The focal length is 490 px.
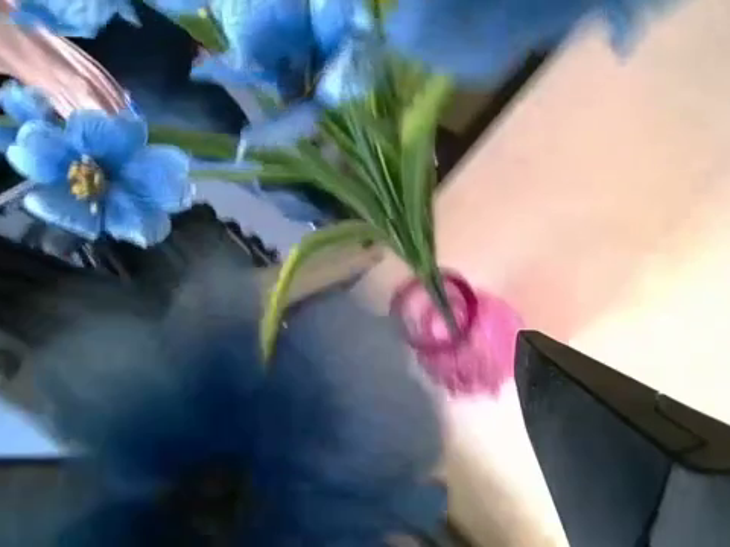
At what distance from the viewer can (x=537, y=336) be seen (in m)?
0.10

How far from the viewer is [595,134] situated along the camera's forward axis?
1.048ft

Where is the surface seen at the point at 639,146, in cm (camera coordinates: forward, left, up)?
(30.5, -17.2, 8.0)

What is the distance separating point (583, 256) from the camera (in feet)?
0.99

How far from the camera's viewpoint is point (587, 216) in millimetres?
307

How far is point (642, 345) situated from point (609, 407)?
0.24m

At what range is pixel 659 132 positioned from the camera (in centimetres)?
30.2

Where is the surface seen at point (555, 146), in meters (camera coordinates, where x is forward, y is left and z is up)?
(0.329, -0.129, 0.086)

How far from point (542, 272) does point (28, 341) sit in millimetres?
268

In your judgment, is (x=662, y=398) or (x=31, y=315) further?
(x=31, y=315)

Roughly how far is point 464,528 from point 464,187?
219mm

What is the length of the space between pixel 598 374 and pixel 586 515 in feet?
0.07

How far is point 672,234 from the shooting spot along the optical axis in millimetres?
283

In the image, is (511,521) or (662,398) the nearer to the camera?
(662,398)

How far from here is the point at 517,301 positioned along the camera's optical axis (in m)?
0.31

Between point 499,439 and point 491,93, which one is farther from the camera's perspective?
point 491,93

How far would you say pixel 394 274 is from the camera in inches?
13.80

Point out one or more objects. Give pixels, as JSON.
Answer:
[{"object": "pink vase", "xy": [463, 330]}]
